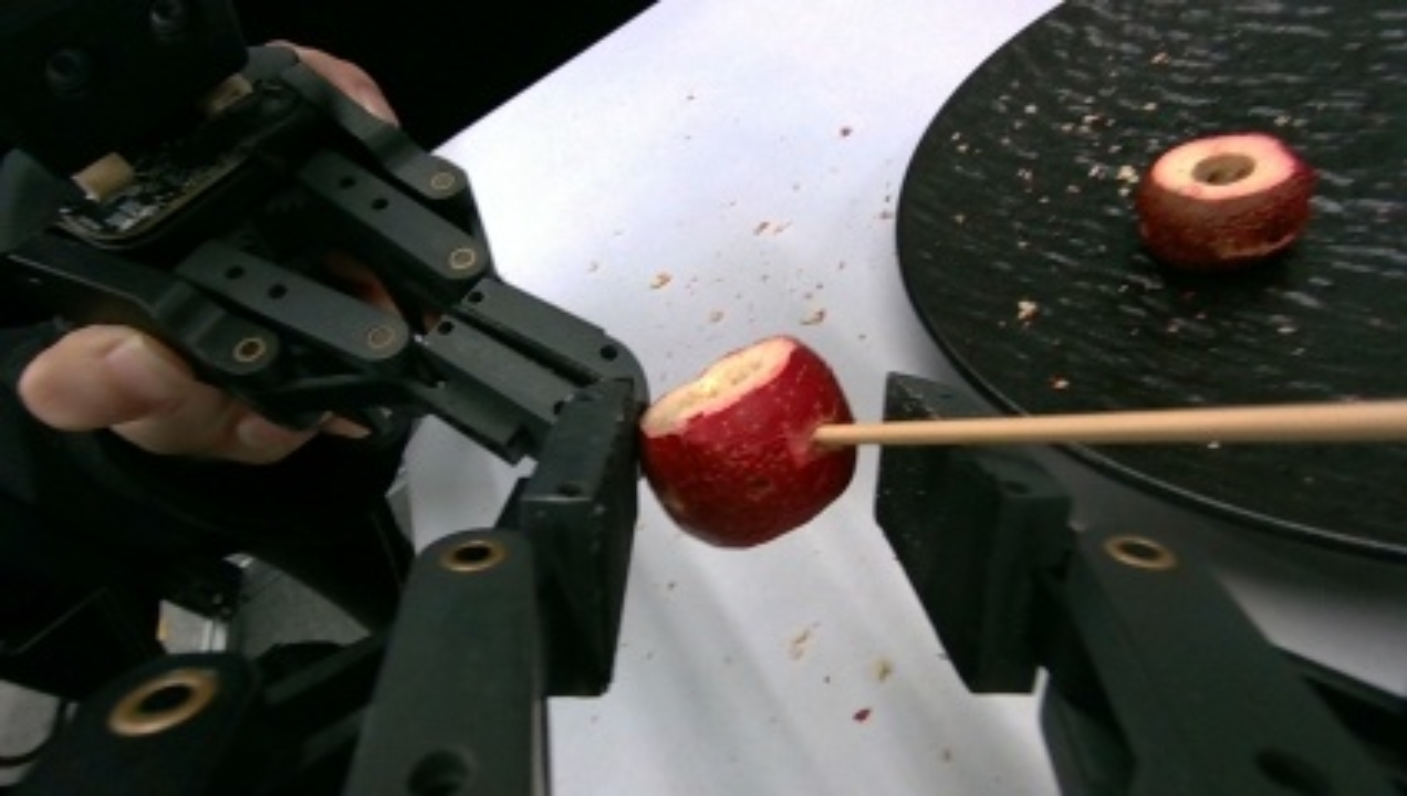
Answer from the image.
Query: Compared with panning right, does panning the camera left carry less or more chance of the black round plate seen at (1076,330) blocking the middle of the view?
Result: Less.
Query: Reading the photo right to left like a line of Arabic text, do you come to the black round plate seen at (1076,330) after or before the photo's centre?
Result: Before.
